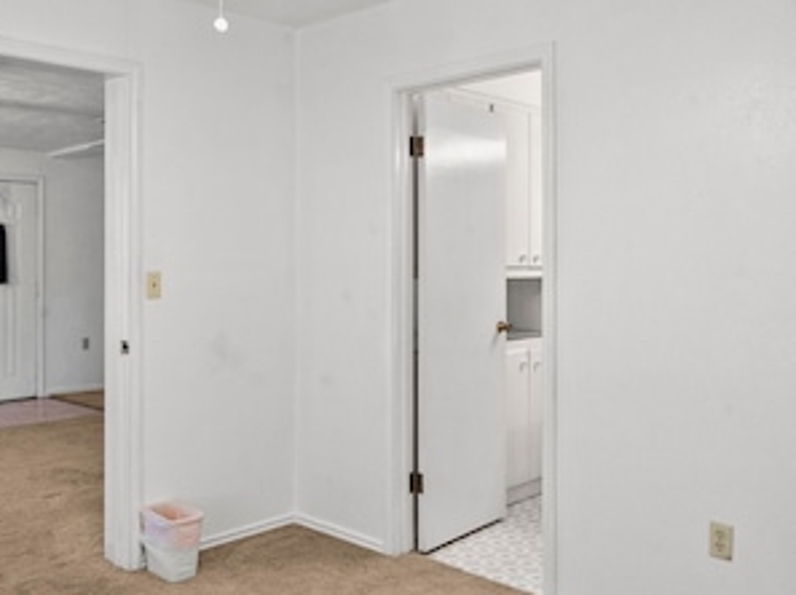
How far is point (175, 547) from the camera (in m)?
3.318
